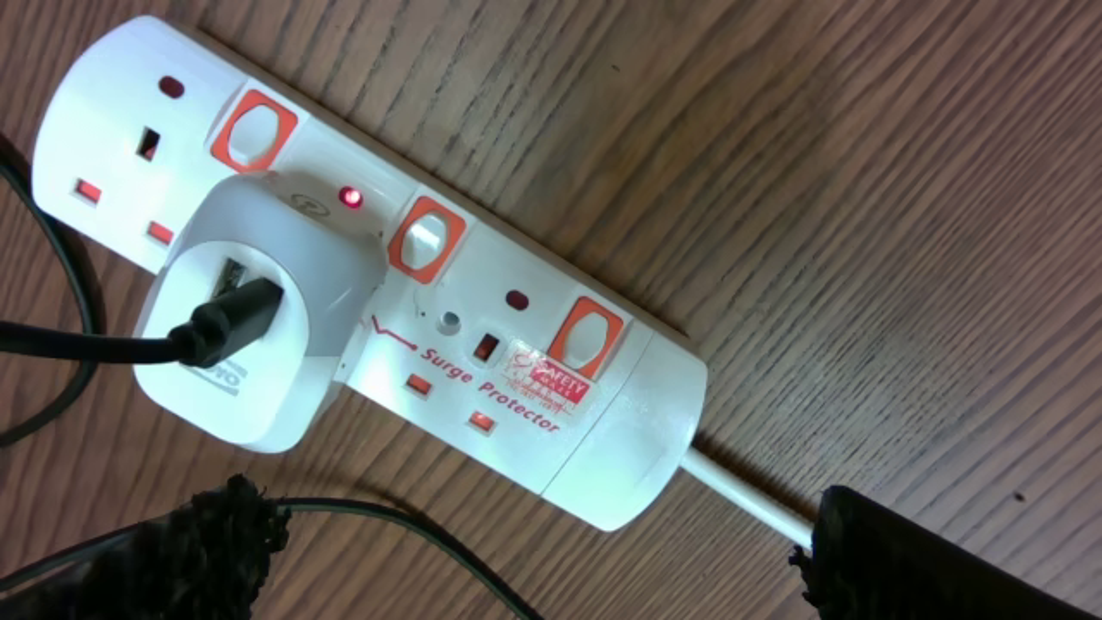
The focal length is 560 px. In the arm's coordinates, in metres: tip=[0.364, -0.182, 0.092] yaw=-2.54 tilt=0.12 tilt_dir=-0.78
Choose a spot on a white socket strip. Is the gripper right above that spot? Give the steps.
White socket strip: at (569, 369)
Where the gripper would land: (553, 352)
Error right in the image ≈ 0.005 m
Error up in the image ≈ -0.005 m
Image right, in the arm's axes = (cos(yaw), sin(yaw)) = (cos(-2.54), sin(-2.54)) = (-0.824, -0.566)
Image up, in the arm's axes = (-sin(yaw), cos(yaw)) = (0.566, -0.824)
Move = error right × image right + error up × image up = 0.005 × (-0.824, -0.566) + (-0.005) × (0.566, -0.824) = (-0.007, 0.001) m
Target = tip + move = (0.364, -0.182) + (-0.007, 0.001) = (0.357, -0.181) m
Distance to move = √((-0.007)² + 0.001²) = 0.007 m
Lined up (within 0.02 m)? 0.007 < 0.02, so yes
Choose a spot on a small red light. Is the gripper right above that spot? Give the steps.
Small red light: at (353, 198)
Where the gripper would land: (553, 352)
Error right in the image ≈ -0.056 m
Error up in the image ≈ 0.044 m
Image right, in the arm's axes = (cos(yaw), sin(yaw)) = (cos(-2.54), sin(-2.54)) = (-0.824, -0.566)
Image up, in the arm's axes = (-sin(yaw), cos(yaw)) = (0.566, -0.824)
Move = error right × image right + error up × image up = -0.056 × (-0.824, -0.566) + 0.044 × (0.566, -0.824) = (0.071, -0.005) m
Target = tip + move = (0.364, -0.182) + (0.071, -0.005) = (0.435, -0.187) m
Distance to move = √(0.071² + (-0.005)²) = 0.071 m
Lined up (within 0.02 m)? 0.071 ≥ 0.02, so no
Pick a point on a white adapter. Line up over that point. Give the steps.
White adapter: at (272, 379)
Where the gripper would land: (553, 352)
Error right in the image ≈ -0.066 m
Error up in the image ≈ 0.006 m, after correcting for the viewing angle (in raw pixels, the point is below the landing spot)
Image right, in the arm's axes = (cos(yaw), sin(yaw)) = (cos(-2.54), sin(-2.54)) = (-0.824, -0.566)
Image up, in the arm's axes = (-sin(yaw), cos(yaw)) = (0.566, -0.824)
Move = error right × image right + error up × image up = -0.066 × (-0.824, -0.566) + 0.006 × (0.566, -0.824) = (0.058, 0.032) m
Target = tip + move = (0.364, -0.182) + (0.058, 0.032) = (0.422, -0.150) m
Distance to move = √(0.058² + 0.032²) = 0.066 m
Already lined up (within 0.02 m)? 0.066 ≥ 0.02, so no
